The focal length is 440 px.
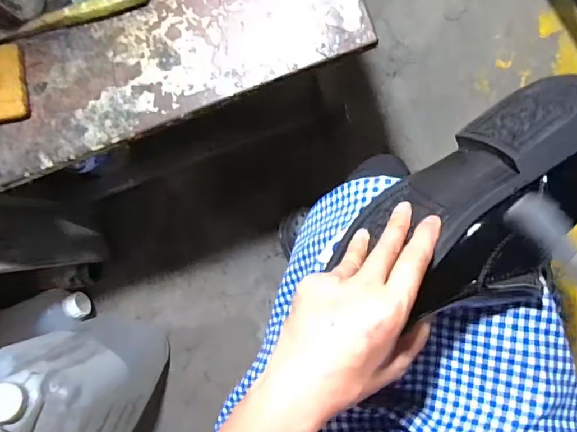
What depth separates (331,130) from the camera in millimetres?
804

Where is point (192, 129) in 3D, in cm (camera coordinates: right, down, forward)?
(-16.5, -14.9, 82.2)

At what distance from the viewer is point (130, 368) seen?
70.6 cm

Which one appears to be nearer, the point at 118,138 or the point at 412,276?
the point at 412,276

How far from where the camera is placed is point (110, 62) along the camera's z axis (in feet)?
1.550

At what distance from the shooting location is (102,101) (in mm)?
472

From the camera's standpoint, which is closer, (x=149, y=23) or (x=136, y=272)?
(x=149, y=23)

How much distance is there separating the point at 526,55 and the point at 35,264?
88.2cm

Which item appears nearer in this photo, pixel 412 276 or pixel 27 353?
pixel 412 276

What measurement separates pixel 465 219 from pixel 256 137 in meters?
0.579

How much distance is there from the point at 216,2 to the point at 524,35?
0.593m

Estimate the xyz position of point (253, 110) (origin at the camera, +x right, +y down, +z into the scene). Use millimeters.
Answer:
(-56, -180, 800)

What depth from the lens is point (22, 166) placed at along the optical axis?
48.5cm

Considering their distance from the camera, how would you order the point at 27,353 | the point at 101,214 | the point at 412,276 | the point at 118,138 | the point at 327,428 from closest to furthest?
the point at 412,276, the point at 327,428, the point at 118,138, the point at 27,353, the point at 101,214

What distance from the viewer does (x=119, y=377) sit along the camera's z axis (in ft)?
2.225

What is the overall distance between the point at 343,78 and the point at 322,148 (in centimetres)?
12.5

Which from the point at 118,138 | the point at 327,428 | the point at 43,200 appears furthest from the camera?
the point at 43,200

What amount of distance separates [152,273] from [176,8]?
54.0cm

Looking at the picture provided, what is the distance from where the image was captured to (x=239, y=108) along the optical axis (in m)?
0.798

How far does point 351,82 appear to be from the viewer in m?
0.797

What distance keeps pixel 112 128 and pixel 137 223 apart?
0.417 meters

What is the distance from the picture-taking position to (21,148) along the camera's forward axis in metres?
0.482

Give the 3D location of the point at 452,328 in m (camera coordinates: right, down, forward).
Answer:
(0.131, 0.090, 0.336)
